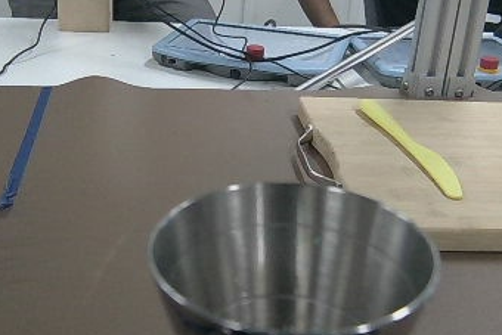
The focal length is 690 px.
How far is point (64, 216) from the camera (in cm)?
45.1
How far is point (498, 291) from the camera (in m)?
0.401
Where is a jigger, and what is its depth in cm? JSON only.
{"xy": [294, 285], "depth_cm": 21.1}
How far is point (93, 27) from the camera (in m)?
1.261
